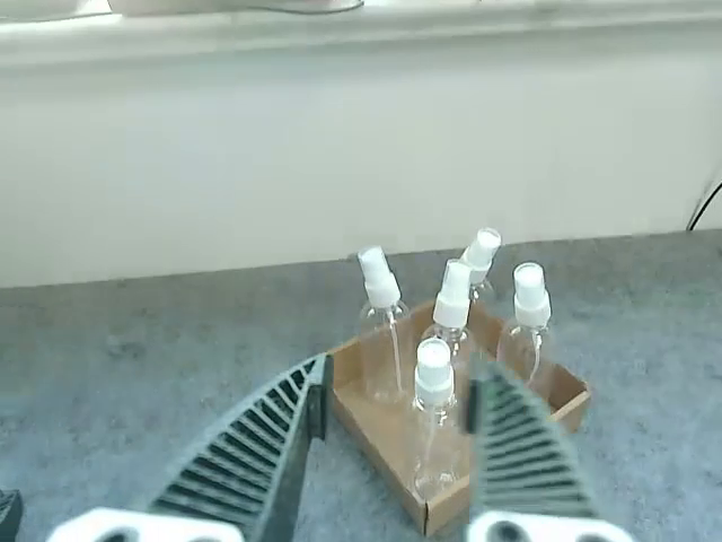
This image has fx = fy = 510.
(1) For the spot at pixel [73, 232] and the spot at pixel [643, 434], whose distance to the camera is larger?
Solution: It's the spot at pixel [73, 232].
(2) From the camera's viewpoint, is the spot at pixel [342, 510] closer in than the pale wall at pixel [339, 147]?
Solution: yes
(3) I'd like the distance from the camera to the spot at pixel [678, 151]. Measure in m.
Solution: Depth: 0.536 meters.
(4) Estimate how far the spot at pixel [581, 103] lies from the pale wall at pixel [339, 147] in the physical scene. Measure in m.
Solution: Best guess: 0.240 meters.
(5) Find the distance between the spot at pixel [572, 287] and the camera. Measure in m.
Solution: Roughly 0.524 meters.
